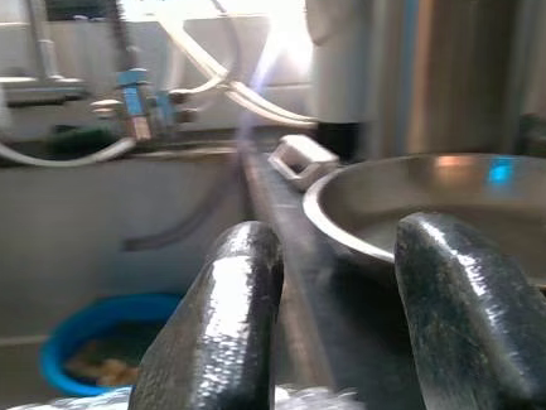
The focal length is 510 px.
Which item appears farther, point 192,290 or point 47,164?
point 47,164

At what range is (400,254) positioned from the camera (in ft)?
0.309

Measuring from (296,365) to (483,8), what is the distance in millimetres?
258

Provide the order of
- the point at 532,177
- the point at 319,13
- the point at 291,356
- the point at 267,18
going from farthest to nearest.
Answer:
the point at 267,18 > the point at 319,13 > the point at 532,177 > the point at 291,356

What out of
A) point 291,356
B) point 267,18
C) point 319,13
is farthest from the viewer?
point 267,18

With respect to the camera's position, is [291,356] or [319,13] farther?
[319,13]

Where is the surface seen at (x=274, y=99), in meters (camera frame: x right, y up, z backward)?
(0.000, 0.119, -0.571)

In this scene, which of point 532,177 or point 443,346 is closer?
point 443,346

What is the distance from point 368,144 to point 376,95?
37mm

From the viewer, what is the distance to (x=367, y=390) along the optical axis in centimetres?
17.9

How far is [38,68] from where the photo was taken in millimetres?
501

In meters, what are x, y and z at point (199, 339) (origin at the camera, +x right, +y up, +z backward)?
(-0.009, -0.017, -0.061)

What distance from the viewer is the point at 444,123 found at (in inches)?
13.84

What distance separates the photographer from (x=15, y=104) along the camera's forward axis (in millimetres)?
501

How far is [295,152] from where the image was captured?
1.313 feet

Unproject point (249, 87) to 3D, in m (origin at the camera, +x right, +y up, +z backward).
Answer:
(-0.026, 0.123, -0.529)

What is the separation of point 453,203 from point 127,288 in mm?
385

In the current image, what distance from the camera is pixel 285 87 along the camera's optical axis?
1.869 feet

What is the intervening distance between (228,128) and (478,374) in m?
0.527

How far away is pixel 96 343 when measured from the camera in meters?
0.533

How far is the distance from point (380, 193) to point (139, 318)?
34.4cm

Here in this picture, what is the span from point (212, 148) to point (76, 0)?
8.32 inches

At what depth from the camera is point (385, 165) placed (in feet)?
1.082
